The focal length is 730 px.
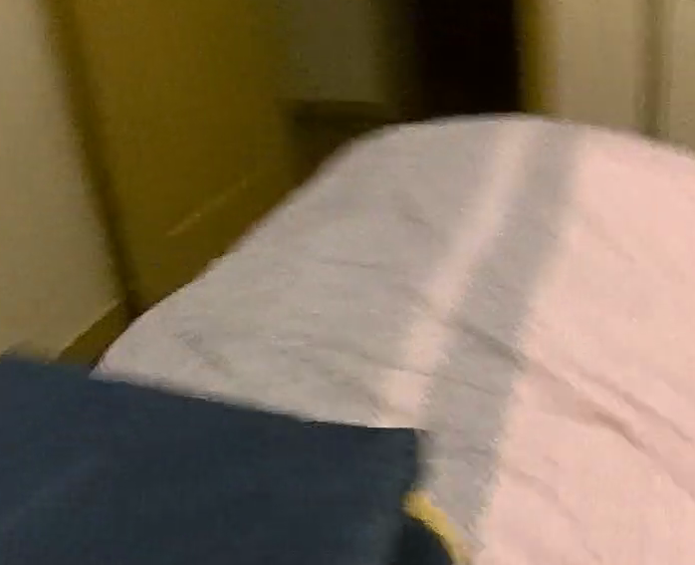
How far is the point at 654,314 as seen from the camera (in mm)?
658

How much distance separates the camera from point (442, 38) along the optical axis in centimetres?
290.8

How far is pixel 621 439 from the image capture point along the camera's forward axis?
53.1 centimetres

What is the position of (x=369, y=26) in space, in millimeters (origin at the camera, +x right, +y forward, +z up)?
(112, 2760, 978)

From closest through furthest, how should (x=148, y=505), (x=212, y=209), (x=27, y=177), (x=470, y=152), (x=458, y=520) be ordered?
1. (x=148, y=505)
2. (x=458, y=520)
3. (x=470, y=152)
4. (x=27, y=177)
5. (x=212, y=209)

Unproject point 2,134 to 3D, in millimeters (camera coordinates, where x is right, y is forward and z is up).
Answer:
(-666, 1387, 326)

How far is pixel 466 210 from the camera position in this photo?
2.752ft

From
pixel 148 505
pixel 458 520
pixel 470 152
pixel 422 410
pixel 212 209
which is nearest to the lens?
pixel 148 505

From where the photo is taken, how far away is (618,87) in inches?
69.54

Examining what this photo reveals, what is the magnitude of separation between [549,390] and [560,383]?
0.042 ft

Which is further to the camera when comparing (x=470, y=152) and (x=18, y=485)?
(x=470, y=152)

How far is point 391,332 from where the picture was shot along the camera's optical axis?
657 millimetres

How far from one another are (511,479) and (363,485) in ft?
0.798

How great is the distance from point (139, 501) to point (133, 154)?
145.2cm

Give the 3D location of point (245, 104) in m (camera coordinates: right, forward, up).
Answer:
(-0.252, 1.953, 0.477)

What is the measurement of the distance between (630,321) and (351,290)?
263 millimetres

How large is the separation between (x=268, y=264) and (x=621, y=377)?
38.2cm

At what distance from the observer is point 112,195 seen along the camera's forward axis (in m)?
1.612

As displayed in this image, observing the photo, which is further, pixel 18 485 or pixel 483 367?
pixel 483 367

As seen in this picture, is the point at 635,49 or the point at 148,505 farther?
the point at 635,49

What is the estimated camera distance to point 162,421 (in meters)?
0.321

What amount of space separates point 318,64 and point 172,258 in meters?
1.449

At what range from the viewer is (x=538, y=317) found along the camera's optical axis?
663 millimetres
